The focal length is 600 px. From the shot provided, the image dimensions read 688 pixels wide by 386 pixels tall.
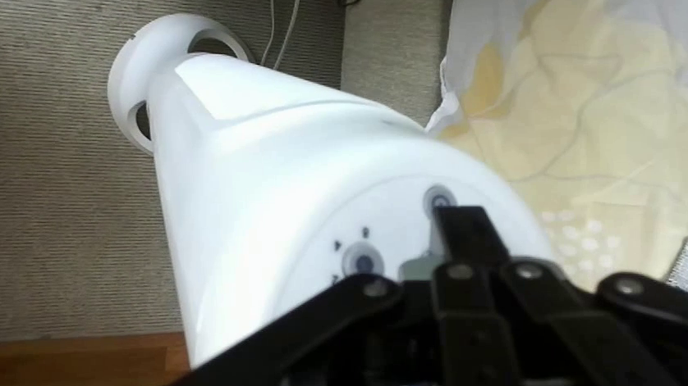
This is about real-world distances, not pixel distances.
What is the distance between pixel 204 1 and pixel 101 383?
2.286 ft

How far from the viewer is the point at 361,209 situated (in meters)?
0.176

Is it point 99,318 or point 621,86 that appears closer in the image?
point 621,86

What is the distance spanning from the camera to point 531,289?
121mm

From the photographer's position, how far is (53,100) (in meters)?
0.976

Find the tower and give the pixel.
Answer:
[250,158]

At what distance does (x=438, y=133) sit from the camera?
0.675m

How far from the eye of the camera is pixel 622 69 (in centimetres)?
52.9

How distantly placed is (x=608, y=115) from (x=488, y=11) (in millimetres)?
178

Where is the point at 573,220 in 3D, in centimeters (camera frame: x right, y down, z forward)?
(20.9, 2.5, 54.8)

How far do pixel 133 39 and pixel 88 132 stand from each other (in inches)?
6.78

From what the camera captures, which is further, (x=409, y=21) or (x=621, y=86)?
(x=409, y=21)

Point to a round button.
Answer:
(363, 262)

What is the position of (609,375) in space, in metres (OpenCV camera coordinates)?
(0.039, 0.027, 0.089)

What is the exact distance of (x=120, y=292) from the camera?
42.49 inches

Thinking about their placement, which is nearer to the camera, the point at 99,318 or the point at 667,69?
the point at 667,69

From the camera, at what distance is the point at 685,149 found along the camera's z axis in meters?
0.554

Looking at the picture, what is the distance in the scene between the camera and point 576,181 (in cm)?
54.6

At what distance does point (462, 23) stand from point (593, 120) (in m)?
0.205
